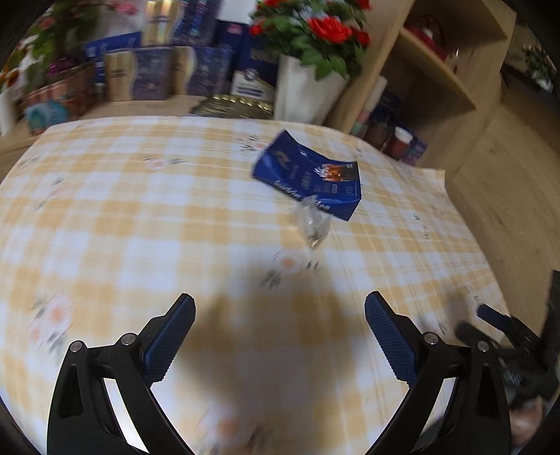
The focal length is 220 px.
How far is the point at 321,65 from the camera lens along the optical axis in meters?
0.30

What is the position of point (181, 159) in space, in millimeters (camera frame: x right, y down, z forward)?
(-137, -104, 272)

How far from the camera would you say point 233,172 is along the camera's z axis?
0.28 meters

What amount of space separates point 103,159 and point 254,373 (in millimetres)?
338

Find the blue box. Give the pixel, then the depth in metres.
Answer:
[311, 178], 0.302 metres

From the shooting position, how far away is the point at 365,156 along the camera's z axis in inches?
18.85

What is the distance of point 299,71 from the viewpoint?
0.37 m

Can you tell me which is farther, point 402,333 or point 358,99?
point 358,99

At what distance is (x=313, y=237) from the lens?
0.796 feet

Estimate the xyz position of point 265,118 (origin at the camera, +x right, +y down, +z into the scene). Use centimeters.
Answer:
(-3.4, -30.8, 52.1)

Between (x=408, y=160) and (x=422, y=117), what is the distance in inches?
8.04

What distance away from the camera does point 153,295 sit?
154 millimetres

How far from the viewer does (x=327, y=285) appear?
0.702ft

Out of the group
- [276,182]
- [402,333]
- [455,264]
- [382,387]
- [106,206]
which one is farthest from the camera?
[455,264]

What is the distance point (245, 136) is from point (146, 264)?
287 mm

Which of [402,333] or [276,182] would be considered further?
[276,182]

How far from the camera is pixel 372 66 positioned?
0.34 m

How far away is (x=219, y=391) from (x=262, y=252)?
138 millimetres

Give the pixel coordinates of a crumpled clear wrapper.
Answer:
(311,224)
